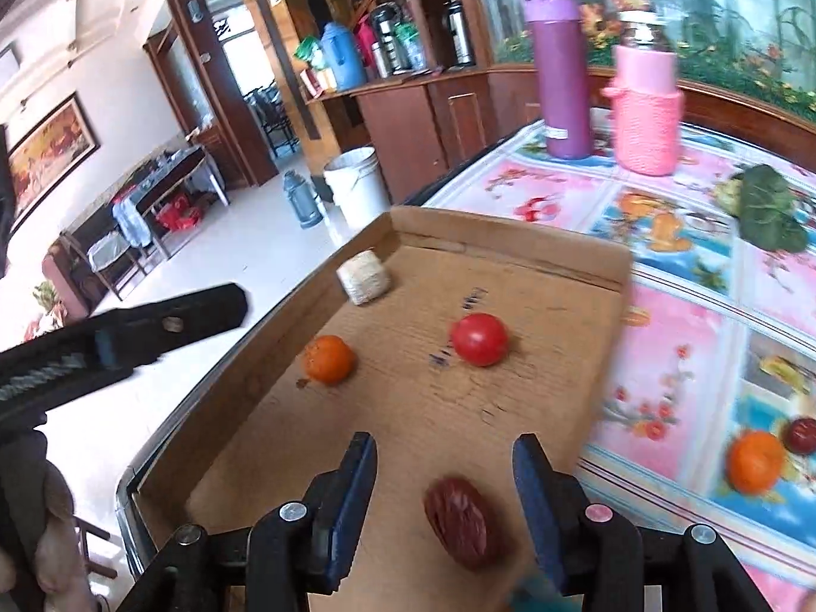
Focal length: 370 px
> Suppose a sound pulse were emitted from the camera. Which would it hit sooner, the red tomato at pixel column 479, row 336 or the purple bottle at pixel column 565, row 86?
the red tomato
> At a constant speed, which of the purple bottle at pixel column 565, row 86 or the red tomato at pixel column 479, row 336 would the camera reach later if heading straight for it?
the purple bottle
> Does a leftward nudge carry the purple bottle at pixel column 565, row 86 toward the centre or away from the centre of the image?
toward the centre
